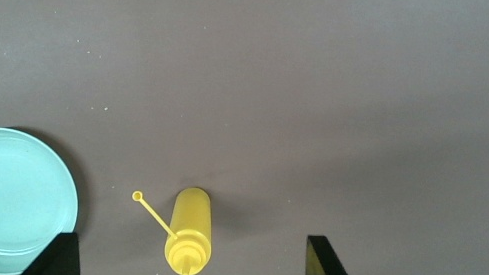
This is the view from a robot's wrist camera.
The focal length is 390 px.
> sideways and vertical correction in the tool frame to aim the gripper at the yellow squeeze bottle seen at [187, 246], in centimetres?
left by 2.2 centimetres / down by 10.8 centimetres
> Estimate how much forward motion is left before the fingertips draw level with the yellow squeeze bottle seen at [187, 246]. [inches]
approx. 8.3 inches
